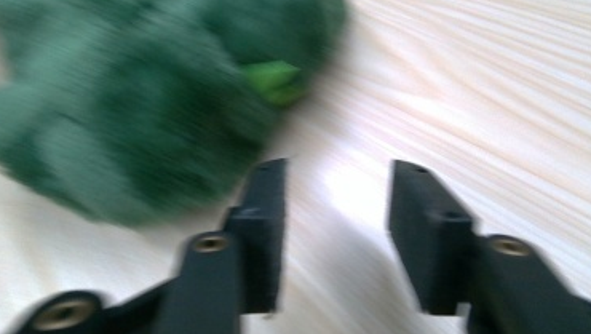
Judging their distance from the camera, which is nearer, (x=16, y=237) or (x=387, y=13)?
(x=16, y=237)

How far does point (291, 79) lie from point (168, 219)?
0.077 meters

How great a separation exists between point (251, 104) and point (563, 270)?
124 millimetres

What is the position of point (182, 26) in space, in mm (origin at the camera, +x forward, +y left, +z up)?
(118, 38, 48)

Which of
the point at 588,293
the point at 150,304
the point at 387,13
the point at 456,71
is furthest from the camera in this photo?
the point at 387,13

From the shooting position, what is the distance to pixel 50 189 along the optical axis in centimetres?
12.3

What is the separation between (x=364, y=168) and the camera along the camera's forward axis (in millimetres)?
143

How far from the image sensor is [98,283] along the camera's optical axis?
0.132 meters

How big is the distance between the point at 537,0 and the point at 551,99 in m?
0.072

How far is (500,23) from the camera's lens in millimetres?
177

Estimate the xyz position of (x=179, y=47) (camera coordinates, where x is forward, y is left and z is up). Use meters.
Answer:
(0.117, 0.039, 0.040)

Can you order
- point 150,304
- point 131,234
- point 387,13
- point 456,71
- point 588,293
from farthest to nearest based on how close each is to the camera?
point 387,13 → point 456,71 → point 131,234 → point 588,293 → point 150,304

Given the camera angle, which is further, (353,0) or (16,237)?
(353,0)

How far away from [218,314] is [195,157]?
0.085 m

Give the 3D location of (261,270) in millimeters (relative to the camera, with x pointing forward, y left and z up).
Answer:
(74, 7, -22)

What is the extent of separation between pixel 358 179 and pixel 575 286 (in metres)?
0.080

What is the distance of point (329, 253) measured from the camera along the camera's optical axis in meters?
0.127

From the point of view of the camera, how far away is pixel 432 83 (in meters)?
0.162

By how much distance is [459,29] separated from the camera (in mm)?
178

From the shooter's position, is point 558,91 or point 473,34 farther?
point 473,34

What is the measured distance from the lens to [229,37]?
5.05 inches

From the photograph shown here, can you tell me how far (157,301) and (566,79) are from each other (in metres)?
0.185

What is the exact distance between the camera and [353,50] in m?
0.180
